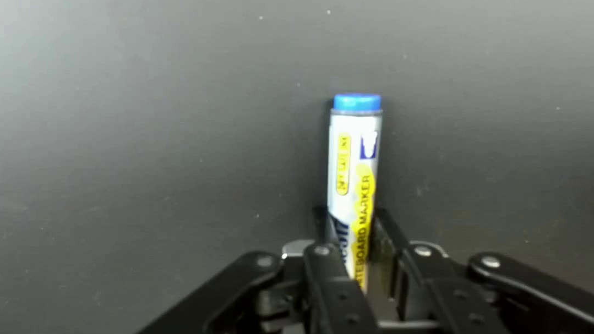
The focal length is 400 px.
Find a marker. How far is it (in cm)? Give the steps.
Location: (356, 111)
Endpoints: (328, 188), (374, 193)
Size in pixels = √((374 − 328)² + (193 − 188)²) = 46 px
Physical size ≈ 1.8 cm
Depth = focal length × physical size / size in pixels = 400 × 1.8 / 46 = 15.7 cm
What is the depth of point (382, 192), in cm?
17.1
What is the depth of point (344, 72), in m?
0.156
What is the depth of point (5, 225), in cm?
17.3
